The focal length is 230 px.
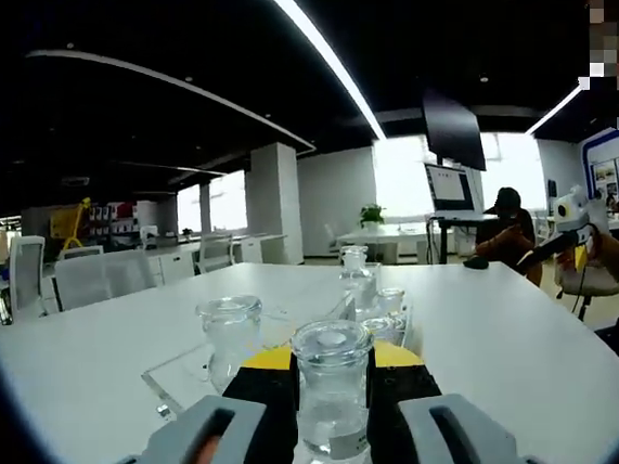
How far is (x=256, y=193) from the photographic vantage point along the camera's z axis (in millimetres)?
4653

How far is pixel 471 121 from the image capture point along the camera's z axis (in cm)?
94.3

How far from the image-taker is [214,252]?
248.8 centimetres

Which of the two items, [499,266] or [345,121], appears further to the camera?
[345,121]

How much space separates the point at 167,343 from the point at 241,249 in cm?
267.1

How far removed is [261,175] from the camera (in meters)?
4.57

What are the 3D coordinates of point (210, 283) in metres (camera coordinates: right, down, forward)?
(-0.372, 0.190, 0.789)

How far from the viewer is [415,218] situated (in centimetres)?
455.6

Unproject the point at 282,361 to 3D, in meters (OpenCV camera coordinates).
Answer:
(-0.013, 0.055, 0.086)

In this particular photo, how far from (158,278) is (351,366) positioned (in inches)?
92.01

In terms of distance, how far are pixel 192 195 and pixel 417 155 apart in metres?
6.22

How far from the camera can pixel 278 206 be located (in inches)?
174.36

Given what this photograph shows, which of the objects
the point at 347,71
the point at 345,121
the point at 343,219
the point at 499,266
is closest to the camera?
the point at 499,266

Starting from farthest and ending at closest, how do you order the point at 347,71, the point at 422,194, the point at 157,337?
the point at 422,194
the point at 347,71
the point at 157,337

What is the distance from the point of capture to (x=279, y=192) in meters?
4.41

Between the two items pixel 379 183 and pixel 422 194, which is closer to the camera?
pixel 422 194

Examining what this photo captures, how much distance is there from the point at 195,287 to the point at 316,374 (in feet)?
2.57

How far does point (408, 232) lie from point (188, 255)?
233.3cm

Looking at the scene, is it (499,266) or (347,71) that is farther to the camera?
(347,71)

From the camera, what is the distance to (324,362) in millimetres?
83

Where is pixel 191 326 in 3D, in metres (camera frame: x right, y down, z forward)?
(-0.256, 0.199, 0.413)

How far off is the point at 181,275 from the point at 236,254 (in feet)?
3.15

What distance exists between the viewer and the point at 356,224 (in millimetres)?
5159
